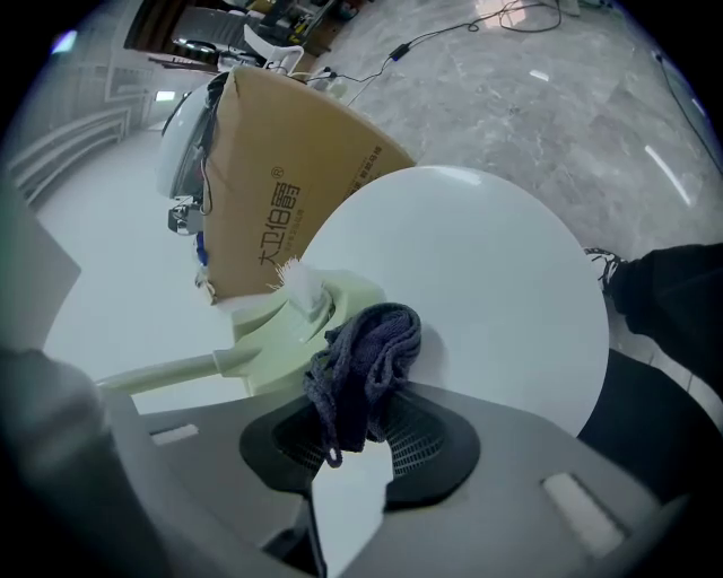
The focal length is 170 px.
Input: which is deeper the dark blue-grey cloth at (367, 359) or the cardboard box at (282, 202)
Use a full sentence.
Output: In terms of distance to the camera, between the dark blue-grey cloth at (367, 359) and the cardboard box at (282, 202) the larger belongs to the cardboard box.
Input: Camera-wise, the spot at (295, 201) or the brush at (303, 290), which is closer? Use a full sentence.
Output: Depth-wise, of the spot at (295, 201) and the brush at (303, 290), the nearer is the brush at (303, 290).
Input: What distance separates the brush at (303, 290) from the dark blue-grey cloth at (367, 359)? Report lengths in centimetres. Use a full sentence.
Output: The distance from the brush at (303, 290) to the dark blue-grey cloth at (367, 359) is 6.5 centimetres.
